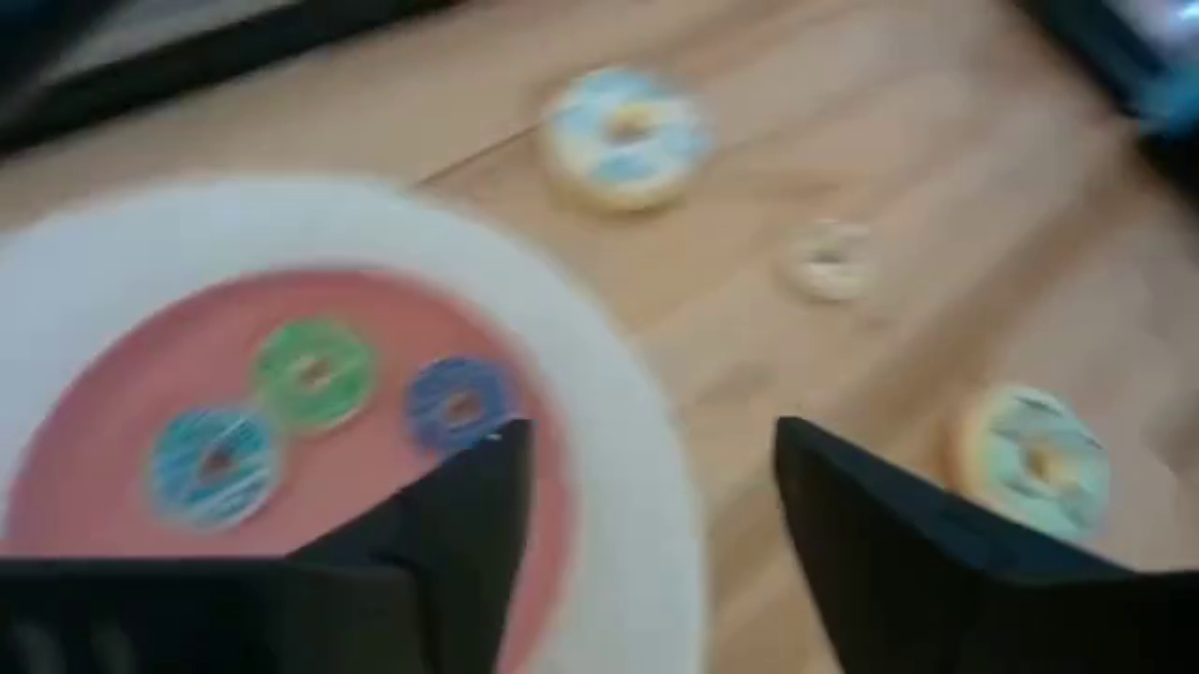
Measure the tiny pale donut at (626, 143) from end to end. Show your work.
True span ~ 8.1 cm
Opposite edges: (559, 97), (686, 182)
Span in the image = sqrt((686 - 559)**2 + (182 - 97)**2) = 153 px
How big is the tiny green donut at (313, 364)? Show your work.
True span ~ 4.6 cm
Opposite edges: (253, 376), (373, 376)
Span in the image = 373 - 253 = 120 px
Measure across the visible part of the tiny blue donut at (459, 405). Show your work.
True span ~ 4.4 cm
Opposite edges: (413, 431), (501, 370)
Span in the image = sqrt((501 - 413)**2 + (431 - 370)**2) = 107 px
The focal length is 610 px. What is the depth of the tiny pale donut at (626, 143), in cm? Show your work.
Depth = focal length * true span / span in the image = 610 * 8.1 / 153 = 32.3 cm
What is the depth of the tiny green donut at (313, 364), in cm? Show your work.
Depth = focal length * true span / span in the image = 610 * 4.6 / 120 = 23.4 cm
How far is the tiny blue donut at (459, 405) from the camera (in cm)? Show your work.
Depth = focal length * true span / span in the image = 610 * 4.4 / 107 = 25.1 cm
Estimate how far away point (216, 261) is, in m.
0.27
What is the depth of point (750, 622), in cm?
28.1
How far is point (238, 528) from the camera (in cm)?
23.5
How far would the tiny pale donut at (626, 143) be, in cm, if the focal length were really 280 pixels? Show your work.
Depth = focal length * true span / span in the image = 280 * 8.1 / 153 = 14.8 cm
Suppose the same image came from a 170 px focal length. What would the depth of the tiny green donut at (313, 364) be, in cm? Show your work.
Depth = focal length * true span / span in the image = 170 * 4.6 / 120 = 6.5 cm
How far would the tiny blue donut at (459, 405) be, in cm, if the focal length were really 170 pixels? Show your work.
Depth = focal length * true span / span in the image = 170 * 4.4 / 107 = 7.0 cm
